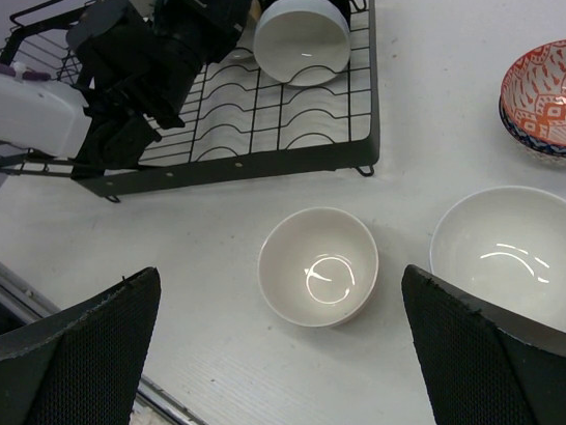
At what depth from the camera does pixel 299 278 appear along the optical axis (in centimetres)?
43.4

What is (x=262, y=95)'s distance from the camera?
553mm

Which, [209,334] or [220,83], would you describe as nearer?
[209,334]

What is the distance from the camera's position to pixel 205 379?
0.43m

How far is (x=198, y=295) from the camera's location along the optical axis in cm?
47.4

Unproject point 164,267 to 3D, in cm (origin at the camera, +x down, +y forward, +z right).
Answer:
(6.9, 50.7, -14.8)

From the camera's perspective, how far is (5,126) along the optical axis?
343mm

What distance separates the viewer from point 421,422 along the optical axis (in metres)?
0.35

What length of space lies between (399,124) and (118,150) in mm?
313

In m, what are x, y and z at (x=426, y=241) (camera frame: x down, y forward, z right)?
(0.029, 0.412, 0.146)

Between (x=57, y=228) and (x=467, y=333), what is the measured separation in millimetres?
632

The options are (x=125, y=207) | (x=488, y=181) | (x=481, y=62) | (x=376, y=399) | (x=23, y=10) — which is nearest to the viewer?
(x=376, y=399)

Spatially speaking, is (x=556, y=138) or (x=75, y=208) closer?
(x=556, y=138)

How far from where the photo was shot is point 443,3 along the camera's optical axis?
20.87 inches

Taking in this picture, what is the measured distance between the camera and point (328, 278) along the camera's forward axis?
43.0cm

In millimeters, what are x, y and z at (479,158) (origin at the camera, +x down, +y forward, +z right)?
(-58, 429, 208)

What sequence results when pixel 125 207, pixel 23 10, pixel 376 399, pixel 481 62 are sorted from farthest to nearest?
pixel 23 10, pixel 125 207, pixel 481 62, pixel 376 399

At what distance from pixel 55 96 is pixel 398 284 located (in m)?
0.36

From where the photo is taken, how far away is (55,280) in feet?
1.84

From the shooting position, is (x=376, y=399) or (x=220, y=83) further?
(x=220, y=83)

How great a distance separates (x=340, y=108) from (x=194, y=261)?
261mm

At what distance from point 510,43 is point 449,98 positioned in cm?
10.0

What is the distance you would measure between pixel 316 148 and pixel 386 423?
0.28 metres
